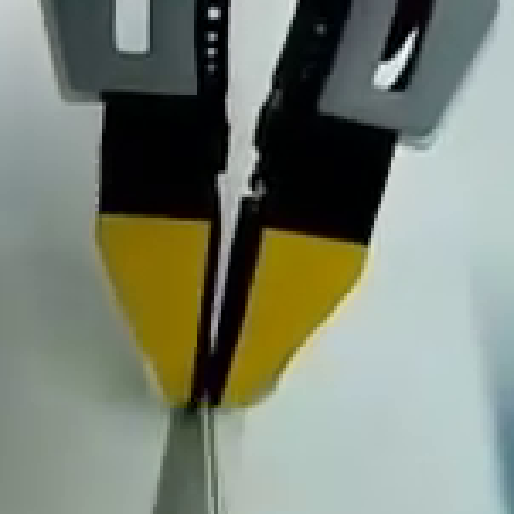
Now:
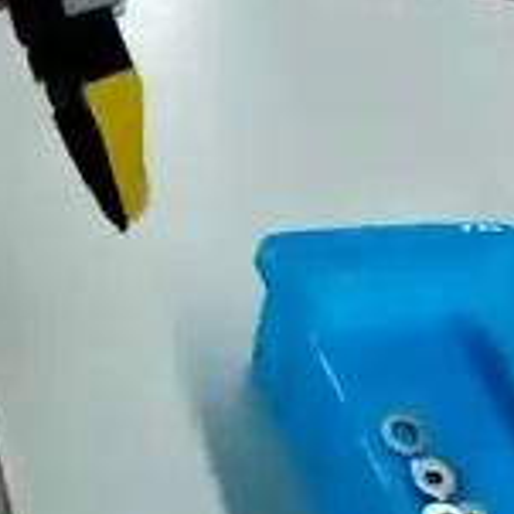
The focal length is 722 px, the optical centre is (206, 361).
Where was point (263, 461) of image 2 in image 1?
out of view
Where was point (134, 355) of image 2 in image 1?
[419, 315]
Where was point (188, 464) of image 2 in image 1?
[477, 495]
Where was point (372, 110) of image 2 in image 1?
out of view
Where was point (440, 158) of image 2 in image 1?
out of view
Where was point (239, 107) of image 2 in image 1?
out of view
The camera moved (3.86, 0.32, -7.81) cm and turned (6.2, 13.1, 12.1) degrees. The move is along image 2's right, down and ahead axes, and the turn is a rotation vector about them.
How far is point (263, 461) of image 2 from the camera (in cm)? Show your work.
In image 1: out of view, so can't triangulate
Depth ≈ 24.5 cm
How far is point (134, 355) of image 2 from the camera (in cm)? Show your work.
In image 1: (419, 315)
Lens distortion: too large to triangulate
Depth ≈ 27.2 cm
